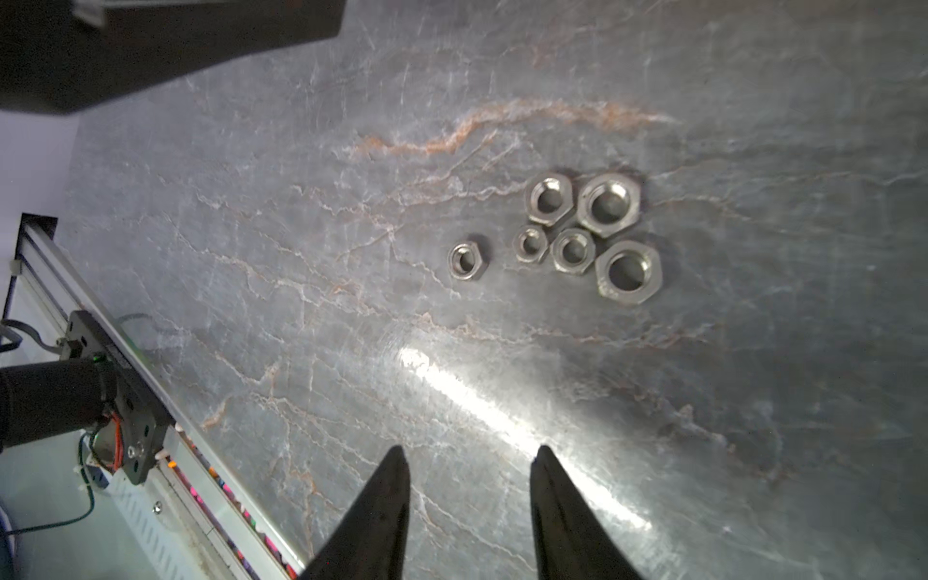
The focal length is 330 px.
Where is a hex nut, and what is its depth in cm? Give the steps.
Location: (549, 190)
Edge pixels: (546, 172), (552, 225)
Size in pixels = √((552 − 546)² + (225 − 172)²) = 53 px
Physical size ≈ 2.3 cm
Depth = focal length × physical size / size in pixels = 330 × 2.3 / 53 = 14.3 cm
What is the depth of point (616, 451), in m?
0.140
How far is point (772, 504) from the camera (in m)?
0.119
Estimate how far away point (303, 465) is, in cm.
21.3
